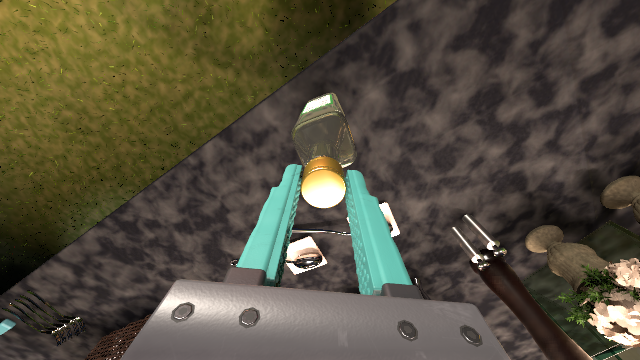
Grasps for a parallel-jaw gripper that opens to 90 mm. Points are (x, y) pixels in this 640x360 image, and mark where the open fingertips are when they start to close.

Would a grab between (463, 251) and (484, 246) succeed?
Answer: No

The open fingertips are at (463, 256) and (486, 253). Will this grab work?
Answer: Yes

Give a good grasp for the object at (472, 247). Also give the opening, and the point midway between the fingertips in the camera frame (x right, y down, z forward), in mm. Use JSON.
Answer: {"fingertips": [[464, 260], [485, 249]], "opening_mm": 44, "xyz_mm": [311, 150, 452]}

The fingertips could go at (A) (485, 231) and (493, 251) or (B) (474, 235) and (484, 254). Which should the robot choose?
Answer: A

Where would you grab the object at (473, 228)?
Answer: [[479, 247], [500, 235]]

